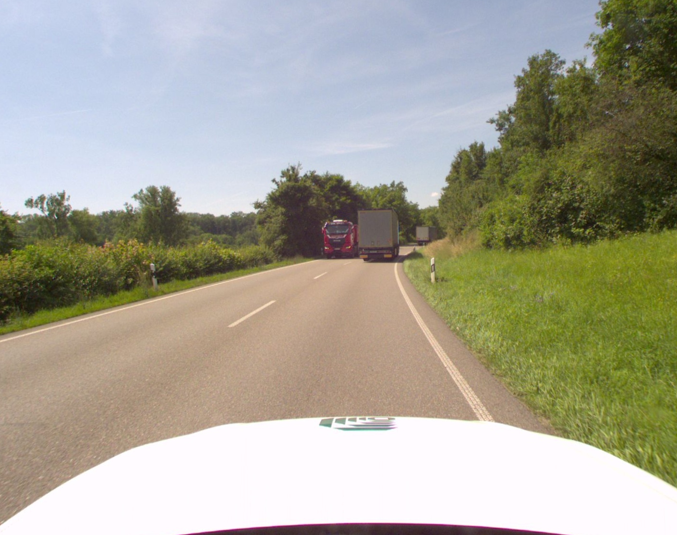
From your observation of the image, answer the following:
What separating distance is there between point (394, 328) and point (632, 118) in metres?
13.5

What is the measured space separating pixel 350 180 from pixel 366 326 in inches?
2645

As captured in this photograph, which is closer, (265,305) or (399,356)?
(399,356)

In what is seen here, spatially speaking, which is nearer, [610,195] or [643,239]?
[643,239]

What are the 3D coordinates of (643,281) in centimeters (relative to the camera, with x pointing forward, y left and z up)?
(975, -648, -29)

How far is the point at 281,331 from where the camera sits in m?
8.24

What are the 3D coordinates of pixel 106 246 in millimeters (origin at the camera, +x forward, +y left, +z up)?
(18377, 9007, 841)

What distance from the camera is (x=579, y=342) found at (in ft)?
19.9

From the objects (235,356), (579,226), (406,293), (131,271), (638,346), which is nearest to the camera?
(638,346)

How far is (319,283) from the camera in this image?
59.0 feet

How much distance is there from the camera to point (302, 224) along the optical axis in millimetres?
46410

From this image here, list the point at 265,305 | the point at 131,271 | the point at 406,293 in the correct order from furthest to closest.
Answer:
1. the point at 131,271
2. the point at 406,293
3. the point at 265,305

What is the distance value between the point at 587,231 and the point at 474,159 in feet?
153

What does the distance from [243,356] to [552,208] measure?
17.5 m

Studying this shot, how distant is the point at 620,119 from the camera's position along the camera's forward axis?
52.3 feet

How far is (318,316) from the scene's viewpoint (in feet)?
32.4

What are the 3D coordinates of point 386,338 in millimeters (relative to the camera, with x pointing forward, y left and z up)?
(7428, -769, -1096)

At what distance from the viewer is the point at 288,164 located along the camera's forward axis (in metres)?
46.3

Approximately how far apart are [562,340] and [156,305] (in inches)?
384

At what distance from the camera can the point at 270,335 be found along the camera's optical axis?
783 cm

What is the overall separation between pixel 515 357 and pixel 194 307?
842cm

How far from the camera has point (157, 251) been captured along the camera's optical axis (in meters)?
20.3
